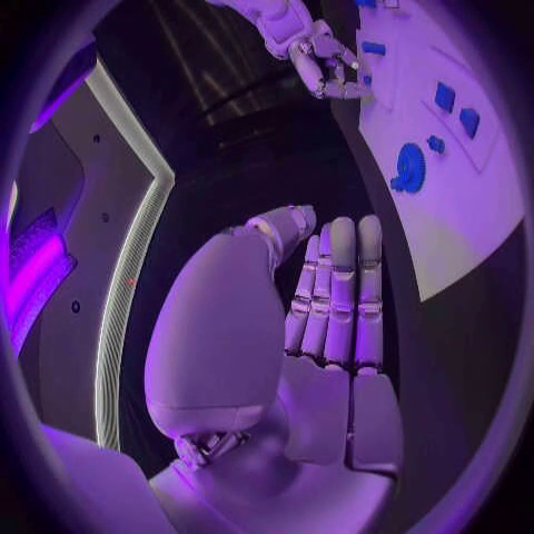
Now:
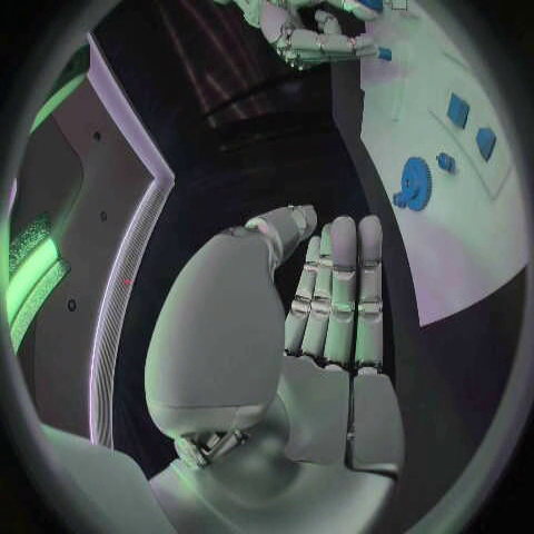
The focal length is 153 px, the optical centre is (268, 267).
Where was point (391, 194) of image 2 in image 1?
[388, 179]
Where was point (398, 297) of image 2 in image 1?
[399, 280]
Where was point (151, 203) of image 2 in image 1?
[152, 203]
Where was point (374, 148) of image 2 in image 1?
[371, 138]
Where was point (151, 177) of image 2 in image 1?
[152, 177]
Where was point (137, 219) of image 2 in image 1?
[138, 220]
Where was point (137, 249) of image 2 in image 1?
[139, 249]
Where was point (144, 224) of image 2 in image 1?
[145, 224]
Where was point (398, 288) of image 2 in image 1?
[399, 271]
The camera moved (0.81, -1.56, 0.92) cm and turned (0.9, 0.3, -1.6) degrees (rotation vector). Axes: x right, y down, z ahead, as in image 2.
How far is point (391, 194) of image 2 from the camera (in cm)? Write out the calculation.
Same point in image 1: (388, 179)
Lens distortion: too large to triangulate
Depth: about 21.9 cm
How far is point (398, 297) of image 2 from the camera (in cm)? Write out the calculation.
Same point in image 1: (399, 280)
Lens distortion: too large to triangulate
Depth: about 23.5 cm
